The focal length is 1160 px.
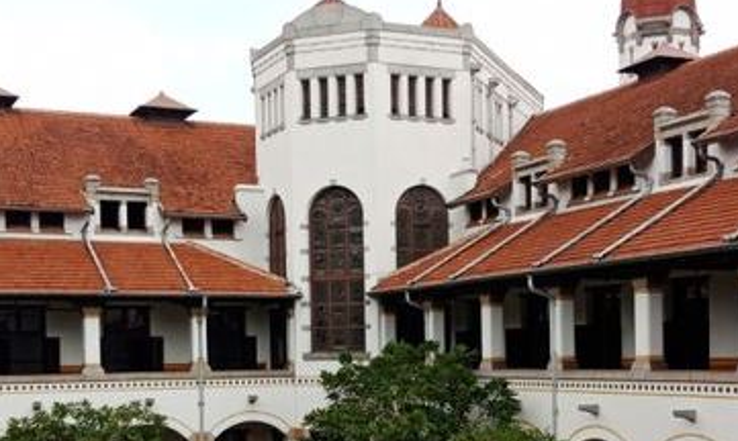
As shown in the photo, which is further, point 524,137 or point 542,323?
point 524,137

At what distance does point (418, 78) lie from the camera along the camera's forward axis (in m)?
37.7

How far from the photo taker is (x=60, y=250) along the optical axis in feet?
114

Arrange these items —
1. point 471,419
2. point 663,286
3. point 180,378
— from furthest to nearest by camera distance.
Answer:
point 180,378 > point 471,419 > point 663,286

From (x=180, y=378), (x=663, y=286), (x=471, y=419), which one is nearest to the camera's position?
(x=663, y=286)

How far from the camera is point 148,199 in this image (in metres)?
37.2

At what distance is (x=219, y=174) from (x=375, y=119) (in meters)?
6.32

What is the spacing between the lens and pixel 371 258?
121 feet

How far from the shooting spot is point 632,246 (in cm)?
2424

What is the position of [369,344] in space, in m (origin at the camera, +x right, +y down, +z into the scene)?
(0.00, 3.89, 36.38)

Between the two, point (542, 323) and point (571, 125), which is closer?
point (542, 323)

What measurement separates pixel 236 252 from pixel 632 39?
94.7 ft

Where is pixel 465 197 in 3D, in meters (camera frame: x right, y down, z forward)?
(2.99, -0.72, 36.38)

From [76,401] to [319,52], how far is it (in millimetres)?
13365

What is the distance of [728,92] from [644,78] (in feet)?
24.1

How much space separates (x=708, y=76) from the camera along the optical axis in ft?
103

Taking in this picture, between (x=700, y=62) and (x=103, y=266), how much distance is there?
1819cm

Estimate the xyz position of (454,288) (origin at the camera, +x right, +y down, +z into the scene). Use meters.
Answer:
(2.29, 1.83, 30.97)

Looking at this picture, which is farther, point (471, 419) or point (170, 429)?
point (170, 429)

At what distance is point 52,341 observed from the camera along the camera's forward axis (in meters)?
34.3

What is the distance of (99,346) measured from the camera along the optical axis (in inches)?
1326

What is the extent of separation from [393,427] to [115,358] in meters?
11.5

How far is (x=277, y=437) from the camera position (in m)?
36.9
